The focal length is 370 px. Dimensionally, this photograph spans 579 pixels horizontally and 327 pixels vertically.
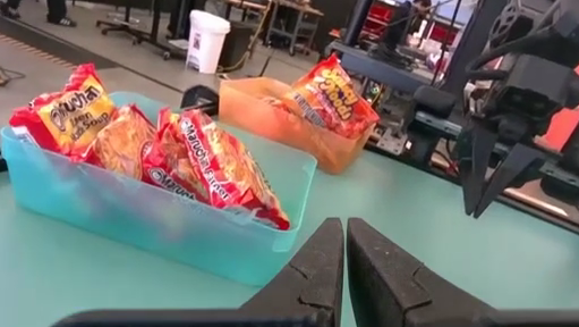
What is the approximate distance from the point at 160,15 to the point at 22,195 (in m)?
4.90

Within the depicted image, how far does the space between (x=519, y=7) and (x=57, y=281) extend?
506mm

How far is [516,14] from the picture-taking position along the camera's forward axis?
1.238ft

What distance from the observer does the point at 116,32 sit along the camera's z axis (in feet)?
15.86

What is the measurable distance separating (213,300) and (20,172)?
0.19m

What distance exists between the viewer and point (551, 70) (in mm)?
287

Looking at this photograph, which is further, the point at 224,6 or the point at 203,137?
the point at 224,6

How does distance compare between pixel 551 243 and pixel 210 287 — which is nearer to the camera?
pixel 210 287

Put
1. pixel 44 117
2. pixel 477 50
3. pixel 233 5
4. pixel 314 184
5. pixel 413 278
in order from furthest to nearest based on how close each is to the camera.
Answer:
pixel 233 5, pixel 477 50, pixel 314 184, pixel 44 117, pixel 413 278

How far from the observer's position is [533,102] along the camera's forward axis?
304 mm

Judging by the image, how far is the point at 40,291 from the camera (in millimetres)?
258

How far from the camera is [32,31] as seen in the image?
12.668 feet

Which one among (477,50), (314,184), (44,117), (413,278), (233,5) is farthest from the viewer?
(233,5)

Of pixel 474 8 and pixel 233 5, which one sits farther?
pixel 233 5

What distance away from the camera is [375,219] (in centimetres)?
48.5

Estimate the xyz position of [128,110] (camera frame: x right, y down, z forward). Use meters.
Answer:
(-0.161, -0.053, 0.379)

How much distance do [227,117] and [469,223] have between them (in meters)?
0.43

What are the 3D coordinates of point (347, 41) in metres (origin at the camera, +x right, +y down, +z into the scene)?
(0.189, -0.395, 1.188)

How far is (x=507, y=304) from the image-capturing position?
38.9cm

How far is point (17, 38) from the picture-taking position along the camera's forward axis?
3555mm

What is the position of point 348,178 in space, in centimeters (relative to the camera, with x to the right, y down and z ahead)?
(9.5, 2.5, 58.3)

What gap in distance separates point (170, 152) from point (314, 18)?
191.13 inches

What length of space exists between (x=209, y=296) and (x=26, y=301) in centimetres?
11.9
